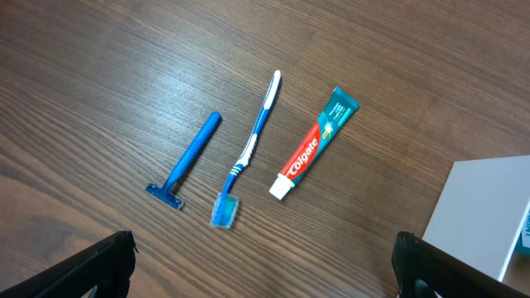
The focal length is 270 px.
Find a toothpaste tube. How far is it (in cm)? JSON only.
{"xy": [341, 108], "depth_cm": 30.6}
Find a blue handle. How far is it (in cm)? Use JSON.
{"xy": [204, 132], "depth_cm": 29.3}
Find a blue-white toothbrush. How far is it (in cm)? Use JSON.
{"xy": [225, 207], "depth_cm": 28.5}
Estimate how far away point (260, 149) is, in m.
0.31
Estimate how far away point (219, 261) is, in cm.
28.9
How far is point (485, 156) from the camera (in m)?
0.32
